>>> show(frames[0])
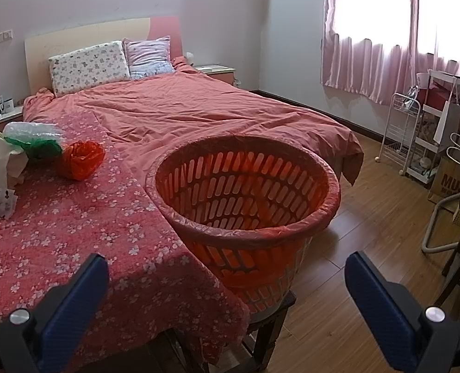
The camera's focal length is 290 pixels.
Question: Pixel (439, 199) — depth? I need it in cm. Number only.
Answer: 153.0

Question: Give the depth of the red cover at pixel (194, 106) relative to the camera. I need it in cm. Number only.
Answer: 155.7

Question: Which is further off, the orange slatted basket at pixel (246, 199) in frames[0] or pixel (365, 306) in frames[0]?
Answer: orange slatted basket at pixel (246, 199) in frames[0]

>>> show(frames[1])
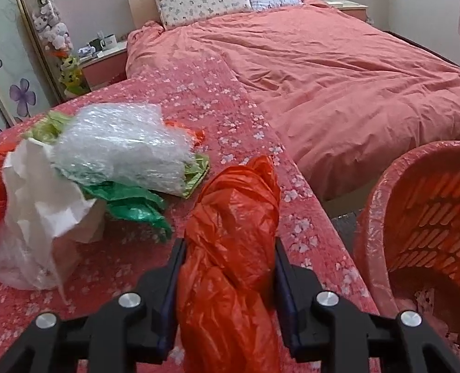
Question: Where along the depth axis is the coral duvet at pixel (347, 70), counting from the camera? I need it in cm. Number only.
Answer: 94.7

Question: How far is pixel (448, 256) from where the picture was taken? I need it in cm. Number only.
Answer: 32.5

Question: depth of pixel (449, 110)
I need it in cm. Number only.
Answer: 66.4

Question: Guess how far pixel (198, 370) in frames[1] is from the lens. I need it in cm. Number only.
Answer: 8.0

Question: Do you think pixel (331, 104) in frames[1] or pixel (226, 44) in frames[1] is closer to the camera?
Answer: pixel (331, 104) in frames[1]

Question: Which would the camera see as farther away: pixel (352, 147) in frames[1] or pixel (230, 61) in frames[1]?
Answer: pixel (230, 61) in frames[1]

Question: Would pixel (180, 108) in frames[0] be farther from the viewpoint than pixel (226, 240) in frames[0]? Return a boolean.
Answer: true

